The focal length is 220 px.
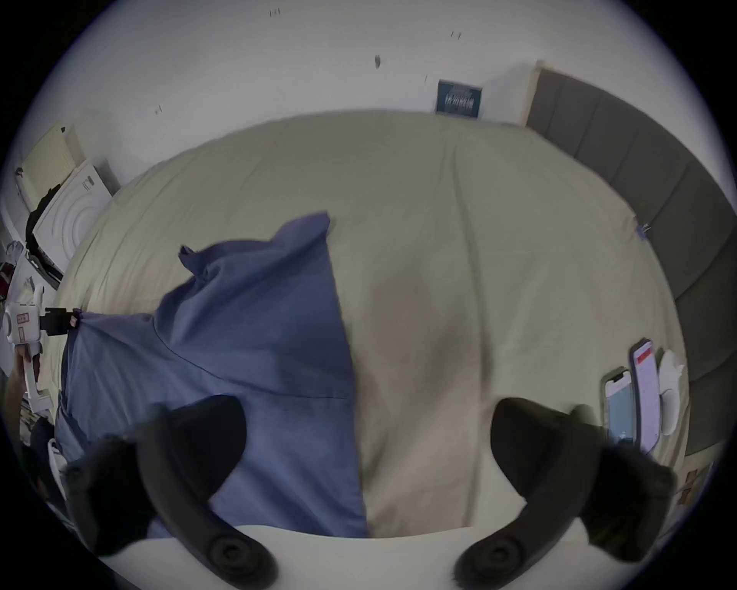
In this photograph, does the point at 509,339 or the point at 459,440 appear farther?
the point at 509,339

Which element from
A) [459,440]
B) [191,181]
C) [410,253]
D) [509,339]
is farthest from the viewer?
[191,181]

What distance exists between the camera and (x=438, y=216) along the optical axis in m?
0.221

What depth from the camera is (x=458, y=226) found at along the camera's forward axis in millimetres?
213

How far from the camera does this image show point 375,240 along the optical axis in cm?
20.8

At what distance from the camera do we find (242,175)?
0.310 meters

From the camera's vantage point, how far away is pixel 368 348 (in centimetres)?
15.8

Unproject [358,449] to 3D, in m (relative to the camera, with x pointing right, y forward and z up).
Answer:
(-0.007, 0.124, -0.104)

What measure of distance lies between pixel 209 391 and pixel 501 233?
0.322m

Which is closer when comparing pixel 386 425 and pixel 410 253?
pixel 386 425

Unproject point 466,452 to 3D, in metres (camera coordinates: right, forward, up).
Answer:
(0.068, 0.117, -0.110)

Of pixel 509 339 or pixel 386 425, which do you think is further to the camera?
pixel 509 339

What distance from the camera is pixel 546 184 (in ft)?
0.857

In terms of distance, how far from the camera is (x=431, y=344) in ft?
0.514

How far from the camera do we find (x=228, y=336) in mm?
157

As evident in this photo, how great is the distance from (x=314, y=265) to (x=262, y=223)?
10.6 cm

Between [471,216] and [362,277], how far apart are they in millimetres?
145

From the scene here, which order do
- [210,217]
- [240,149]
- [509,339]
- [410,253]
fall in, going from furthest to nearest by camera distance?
[240,149] > [210,217] > [410,253] > [509,339]

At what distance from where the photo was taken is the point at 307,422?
129 mm

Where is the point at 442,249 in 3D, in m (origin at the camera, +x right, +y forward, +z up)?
(0.071, 0.198, 0.043)

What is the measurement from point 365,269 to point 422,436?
0.463ft

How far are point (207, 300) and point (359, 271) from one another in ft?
0.471

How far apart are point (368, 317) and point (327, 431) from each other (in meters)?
0.091
